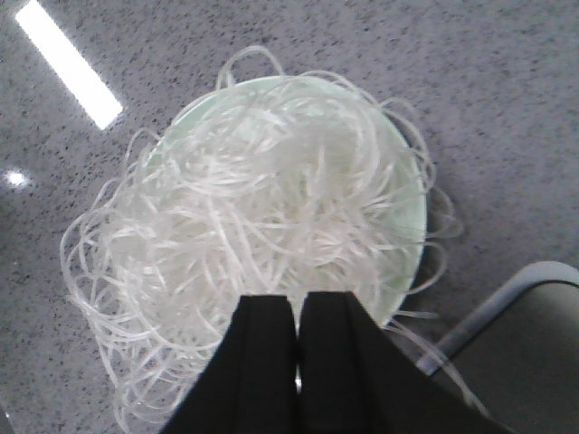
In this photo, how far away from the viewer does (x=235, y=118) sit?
0.248 metres

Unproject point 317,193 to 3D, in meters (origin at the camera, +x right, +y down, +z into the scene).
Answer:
(0.015, -0.006, 0.223)

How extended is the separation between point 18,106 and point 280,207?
0.260m

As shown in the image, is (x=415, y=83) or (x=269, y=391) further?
(x=415, y=83)

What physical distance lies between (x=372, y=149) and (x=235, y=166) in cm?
7.1

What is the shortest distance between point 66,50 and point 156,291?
0.235m

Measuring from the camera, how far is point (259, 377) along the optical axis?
3.04 inches

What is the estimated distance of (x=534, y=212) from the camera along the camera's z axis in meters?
0.254

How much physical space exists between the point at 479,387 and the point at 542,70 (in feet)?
0.619

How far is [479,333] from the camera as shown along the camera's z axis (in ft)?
0.720

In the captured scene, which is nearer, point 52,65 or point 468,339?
point 468,339

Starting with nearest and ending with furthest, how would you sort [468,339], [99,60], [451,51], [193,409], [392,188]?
[193,409] → [468,339] → [392,188] → [451,51] → [99,60]

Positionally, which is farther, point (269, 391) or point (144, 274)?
point (144, 274)

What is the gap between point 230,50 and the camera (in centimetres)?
32.4

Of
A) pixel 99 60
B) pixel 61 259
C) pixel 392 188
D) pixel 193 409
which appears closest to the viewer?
pixel 193 409

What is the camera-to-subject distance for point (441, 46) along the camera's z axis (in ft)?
0.945

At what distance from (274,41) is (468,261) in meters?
0.196

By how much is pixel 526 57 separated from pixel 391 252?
154 millimetres

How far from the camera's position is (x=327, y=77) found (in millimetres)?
301

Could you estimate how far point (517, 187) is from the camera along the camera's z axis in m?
0.259

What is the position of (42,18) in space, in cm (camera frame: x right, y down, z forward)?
(-20.0, -15.5, 37.0)

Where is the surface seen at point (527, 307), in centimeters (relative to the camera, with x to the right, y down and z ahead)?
(11.4, 4.8, 21.3)

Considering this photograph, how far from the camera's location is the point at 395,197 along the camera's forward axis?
0.795 ft
